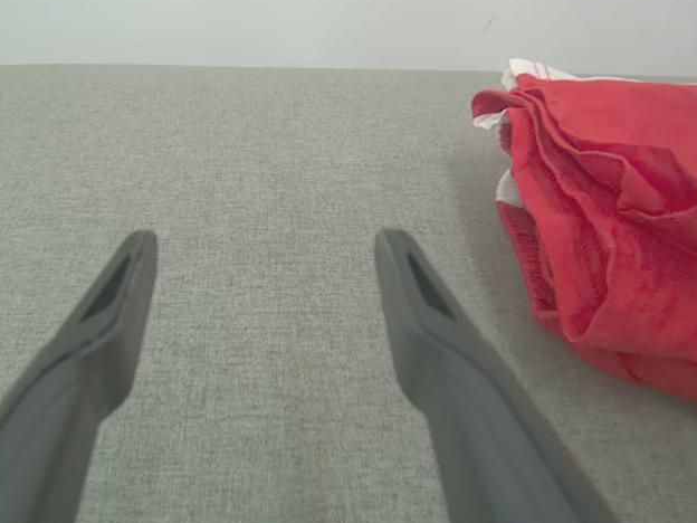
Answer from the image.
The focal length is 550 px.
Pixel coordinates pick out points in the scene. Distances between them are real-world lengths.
Distance (the spot at pixel <172, 304>, the spot at pixel <523, 411>): 7 inches
the spot at pixel <668, 266> to the spot at pixel <460, 414> dist: 6 inches
the spot at pixel <116, 111> ↔ the spot at pixel <462, 452> distance: 13 inches
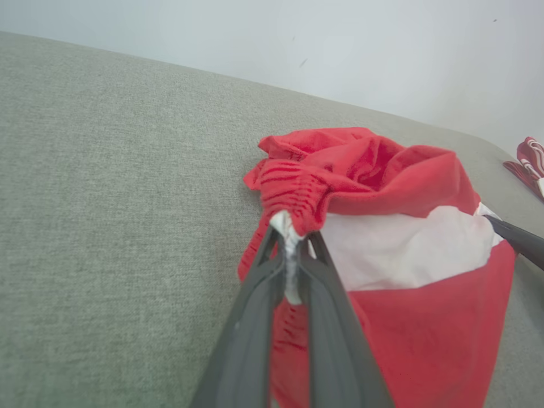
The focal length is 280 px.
Distance (the spot at pixel <534, 267>, the spot at pixel <30, 389>): 15 inches
the spot at pixel <203, 193> to the spot at pixel <116, 377> dist: 4 inches
the spot at pixel <199, 38> ↔ the spot at pixel <148, 378> distance: 20 inches
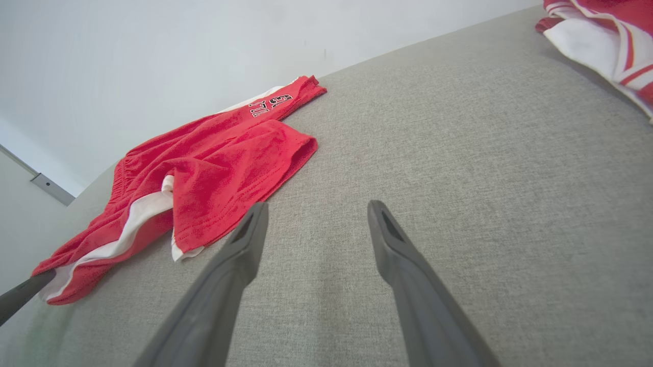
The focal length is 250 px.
Distance (the spot at pixel <353, 337>, the spot at pixel <208, 189>): 7 inches
the spot at pixel <447, 259> to the spot at pixel <219, 29> dist: 26 inches
the spot at pixel <369, 280> ↔ the spot at pixel <84, 258> distance: 10 inches
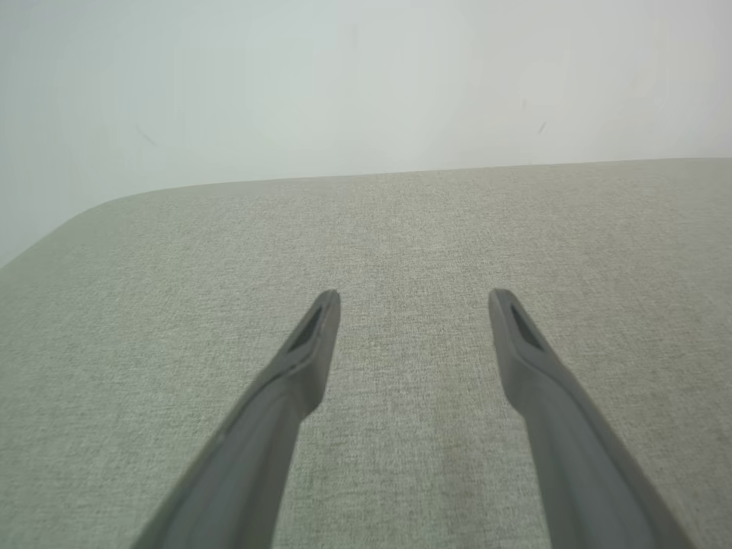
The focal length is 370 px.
Distance (the spot at pixel <158, 380>, the spot at pixel <201, 146>): 19 inches
the spot at pixel <618, 488> to the spot at pixel <59, 376> dist: 11 inches
the spot at pixel <723, 387> ↔ the spot at pixel <605, 281> distance: 3 inches
